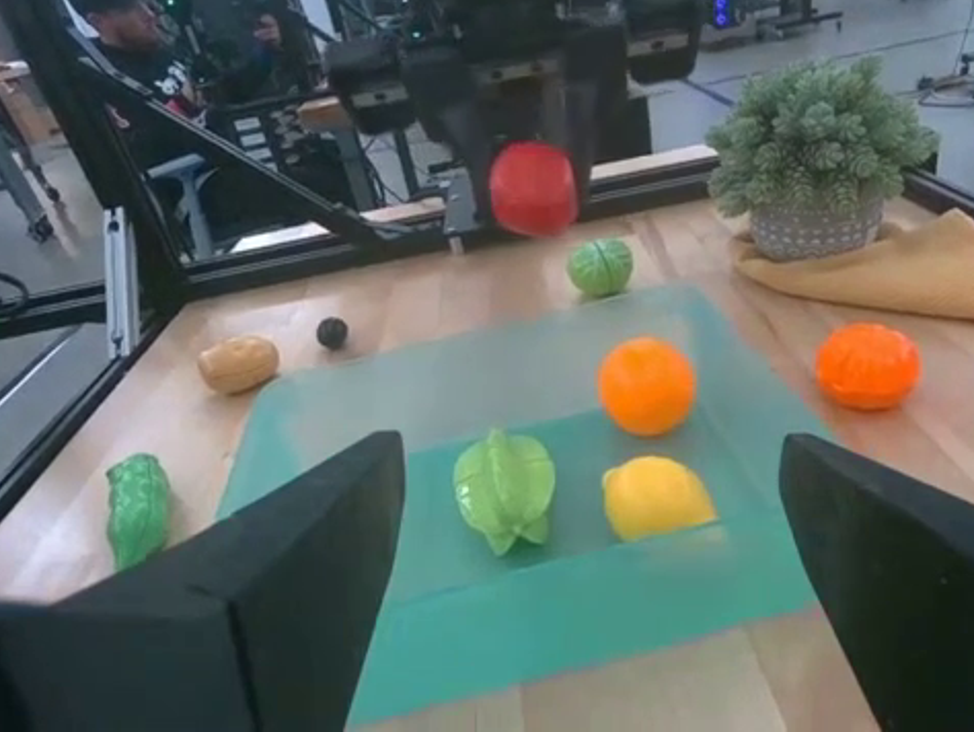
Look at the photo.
Zoomed in at the bottom of this image and scrolling up, which of the yellow lemon or the orange at (648, 379) comes into view first?
A. the orange
B. the yellow lemon
Answer:
B. the yellow lemon
To crop the yellow lemon out of the photo while keeping the orange at (648, 379), which edge should you trim from: bottom or top?
A. bottom
B. top
Answer:
A. bottom
Rotate the picture 90 degrees anticlockwise: which edge, top or bottom, is the orange at (648, 379) now closer to?
A. top
B. bottom
Answer:
A. top
